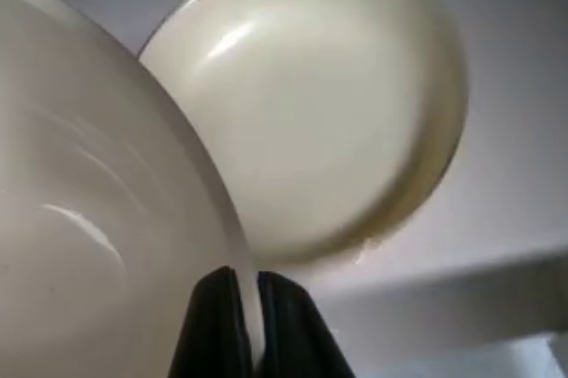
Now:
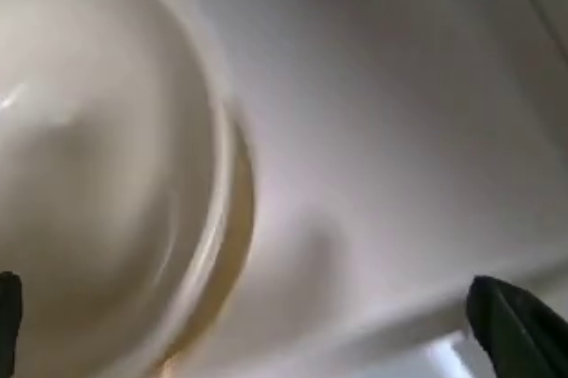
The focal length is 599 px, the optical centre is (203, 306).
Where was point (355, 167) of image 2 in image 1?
[552, 100]
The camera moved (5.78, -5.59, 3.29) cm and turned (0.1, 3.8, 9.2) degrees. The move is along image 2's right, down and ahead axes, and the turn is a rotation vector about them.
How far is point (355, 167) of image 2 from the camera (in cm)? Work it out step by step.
Match in image 1: (552, 100)
Lens distortion: small
Without the rotation = (552, 100) rotated by (-0.1, -3.8, -9.2) degrees = (465, 60)
Parallax in x = 465 - 355 = 110 px
Pixels from centre = 465 - 203 = 262 px
Depth = (focal length * move right - pixels from centre * move ahead) / parallax = (599 * 5.78 - 262 * 3.29) / 110 = (3462.22 - 861.98) / 110 = 2600.24 / 110 = 23.6 cm
